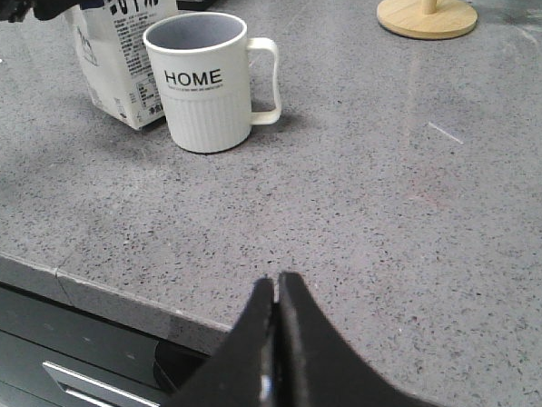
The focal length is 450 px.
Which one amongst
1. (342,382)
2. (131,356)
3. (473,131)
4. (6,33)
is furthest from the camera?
(6,33)

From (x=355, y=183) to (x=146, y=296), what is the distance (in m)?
0.177

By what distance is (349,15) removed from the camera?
0.615m

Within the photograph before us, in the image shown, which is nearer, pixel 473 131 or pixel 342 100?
pixel 473 131

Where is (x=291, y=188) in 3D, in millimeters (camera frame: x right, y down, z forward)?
(17, -12, 353)

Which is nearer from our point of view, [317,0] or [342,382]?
[342,382]

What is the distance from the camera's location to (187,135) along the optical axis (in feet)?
1.250

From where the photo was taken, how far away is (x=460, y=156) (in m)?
0.373

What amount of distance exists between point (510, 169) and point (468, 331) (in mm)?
163

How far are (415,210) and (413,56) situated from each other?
0.261m

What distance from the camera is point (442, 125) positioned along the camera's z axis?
40.8cm

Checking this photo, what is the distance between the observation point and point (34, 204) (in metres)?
0.355

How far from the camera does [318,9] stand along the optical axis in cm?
63.8

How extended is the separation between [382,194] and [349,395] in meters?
0.290

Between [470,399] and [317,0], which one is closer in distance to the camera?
[470,399]

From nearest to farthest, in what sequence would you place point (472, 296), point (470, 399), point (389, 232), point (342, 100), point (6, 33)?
point (470, 399) < point (472, 296) < point (389, 232) < point (342, 100) < point (6, 33)

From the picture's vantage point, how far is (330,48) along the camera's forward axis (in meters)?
0.541

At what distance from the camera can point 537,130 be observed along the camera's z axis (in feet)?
1.297

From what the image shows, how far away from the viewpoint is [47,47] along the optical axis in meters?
0.581

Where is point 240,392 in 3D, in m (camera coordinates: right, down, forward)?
(-0.005, 0.028, 0.067)

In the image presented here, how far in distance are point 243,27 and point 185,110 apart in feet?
0.264

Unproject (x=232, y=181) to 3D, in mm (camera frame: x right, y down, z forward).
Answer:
(-31, -18, 363)

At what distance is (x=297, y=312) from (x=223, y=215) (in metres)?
0.245
